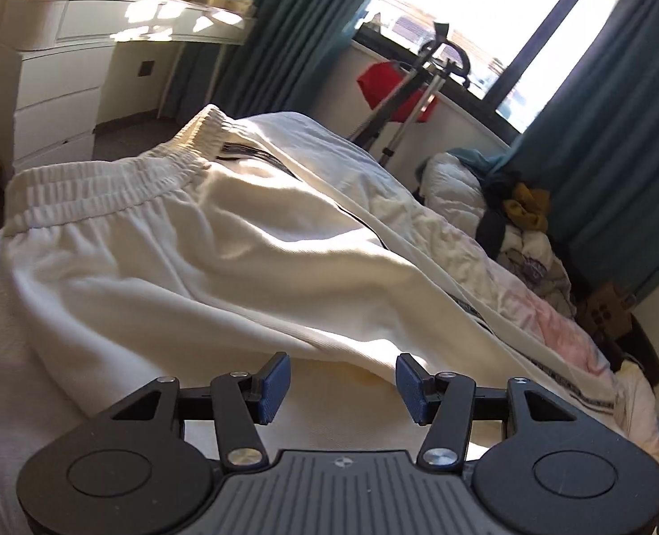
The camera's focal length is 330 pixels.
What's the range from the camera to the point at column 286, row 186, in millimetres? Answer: 353 mm
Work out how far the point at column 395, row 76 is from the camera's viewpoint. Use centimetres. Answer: 124.1 cm
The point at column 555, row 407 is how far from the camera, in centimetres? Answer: 7.0 cm
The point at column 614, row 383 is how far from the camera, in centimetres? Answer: 59.6 cm
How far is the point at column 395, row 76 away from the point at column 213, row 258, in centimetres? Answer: 132.1 cm
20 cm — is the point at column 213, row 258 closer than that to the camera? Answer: no
